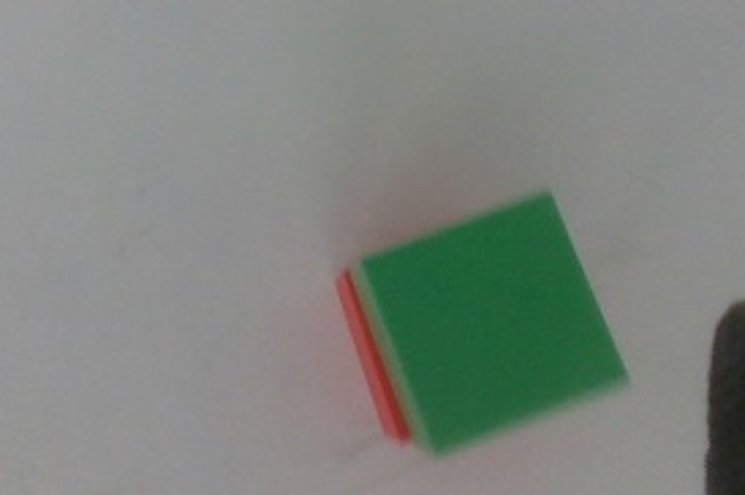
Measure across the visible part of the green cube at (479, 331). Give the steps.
Real span ~ 4.5 cm
Opposite edges: (440, 228), (514, 424)
Span in pixels = sqrt((514 - 440)**2 + (424 - 228)**2) = 210 px
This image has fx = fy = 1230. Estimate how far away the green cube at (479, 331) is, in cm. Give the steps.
Depth = focal length * real span / span in pixels = 1230 * 4.5 / 210 = 26.4 cm
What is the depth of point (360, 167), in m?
0.396
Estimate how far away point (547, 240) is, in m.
0.276
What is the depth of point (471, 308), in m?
0.274
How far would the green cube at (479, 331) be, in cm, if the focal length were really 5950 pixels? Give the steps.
Depth = focal length * real span / span in pixels = 5950 * 4.5 / 210 = 127.5 cm
